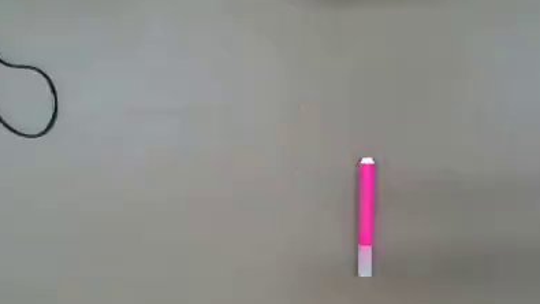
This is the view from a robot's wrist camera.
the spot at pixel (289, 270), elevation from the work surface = 0 mm
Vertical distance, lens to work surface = 590 mm
